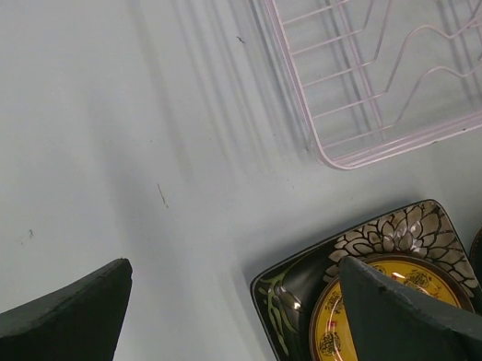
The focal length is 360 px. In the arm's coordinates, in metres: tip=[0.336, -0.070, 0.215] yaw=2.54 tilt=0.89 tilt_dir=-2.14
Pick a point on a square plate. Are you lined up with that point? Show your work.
Square plate: pixel (417, 230)
Spot straight below the gripper: (246, 244)
Gap right in the image ≈ 0.157 m
Gap up in the image ≈ 0.011 m
Image right, in the arm's axes = (cos(yaw), sin(yaw)) = (cos(2.54), sin(2.54)) = (-0.824, 0.566)
Image up, in the arm's axes = (-sin(yaw), cos(yaw)) = (-0.566, -0.824)
Move = gap right * image right + gap up * image up = 0.157 * (-0.824, 0.566) + 0.011 * (-0.566, -0.824) = (-0.136, 0.080) m
Goal = tip + move = (0.336, -0.070) + (-0.136, 0.080) = (0.200, 0.010) m
Distance to move = sqrt((-0.136)^2 + 0.080^2) = 0.158 m
Lined up (within 0.02 m)? 0.158 >= 0.02, so no
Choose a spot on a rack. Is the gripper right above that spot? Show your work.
Rack: pixel (389, 77)
Spot straight below the gripper: (246, 244)
Gap right in the image ≈ 0.139 m
Gap up in the image ≈ 0.160 m
Image right, in the arm's axes = (cos(yaw), sin(yaw)) = (cos(2.54), sin(2.54)) = (-0.824, 0.566)
Image up, in the arm's axes = (-sin(yaw), cos(yaw)) = (-0.566, -0.824)
Move = gap right * image right + gap up * image up = 0.139 * (-0.824, 0.566) + 0.160 * (-0.566, -0.824) = (-0.205, -0.053) m
Goal = tip + move = (0.336, -0.070) + (-0.205, -0.053) = (0.131, -0.123) m
Distance to move = sqrt((-0.205)^2 + (-0.053)^2) = 0.212 m
Lined up (within 0.02 m)? 0.212 >= 0.02, so no
